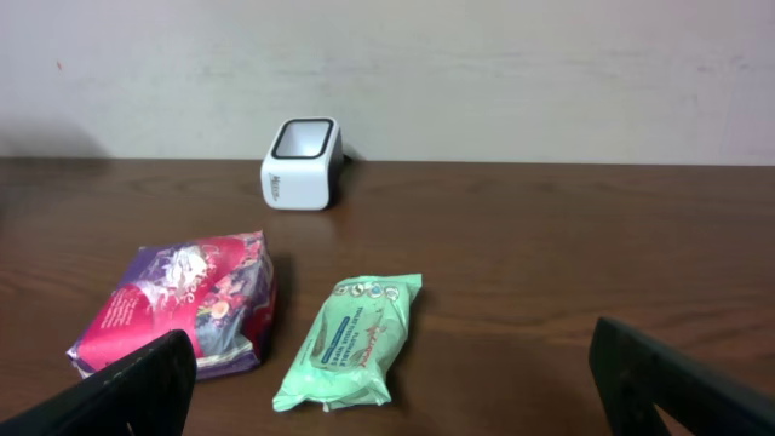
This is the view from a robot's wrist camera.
Suppose a depth-based mist overlay is applied to the picture. Which of the green packet seen at (356, 337) or the white box scanner would be hidden less by the mist? The green packet
Sorting items by how far they are from the camera, farthest first, does the white box scanner come after the green packet seen at (356, 337)? No
